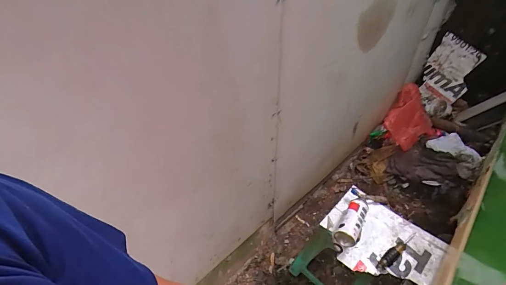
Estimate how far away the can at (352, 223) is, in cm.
97.0
